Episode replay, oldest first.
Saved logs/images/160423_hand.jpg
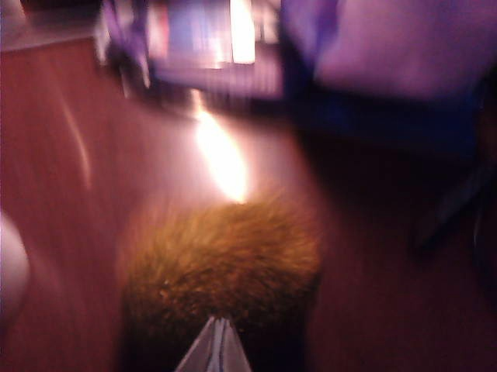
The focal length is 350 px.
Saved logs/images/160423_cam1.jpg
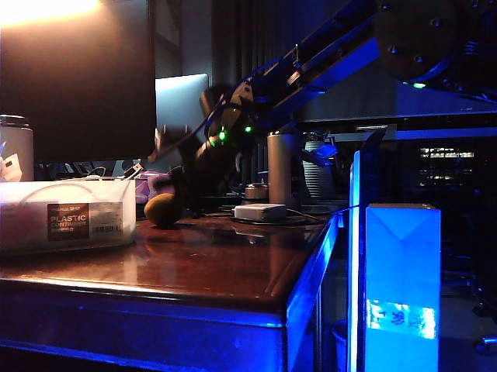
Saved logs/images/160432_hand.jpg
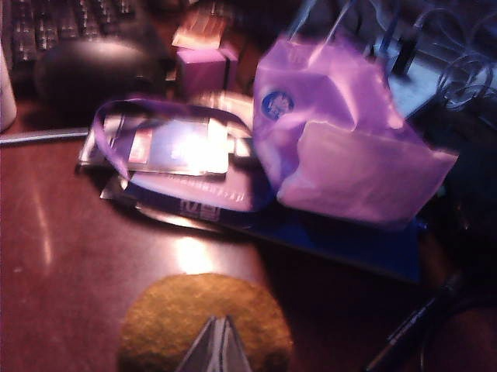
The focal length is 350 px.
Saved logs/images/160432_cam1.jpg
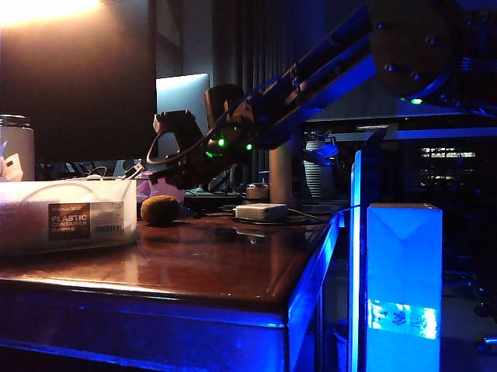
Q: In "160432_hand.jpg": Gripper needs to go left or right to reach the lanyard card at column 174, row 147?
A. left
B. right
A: A
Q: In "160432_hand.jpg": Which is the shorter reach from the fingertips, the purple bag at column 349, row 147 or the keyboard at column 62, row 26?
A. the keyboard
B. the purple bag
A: B
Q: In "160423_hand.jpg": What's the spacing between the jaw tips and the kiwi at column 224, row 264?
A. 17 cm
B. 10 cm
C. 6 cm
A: C
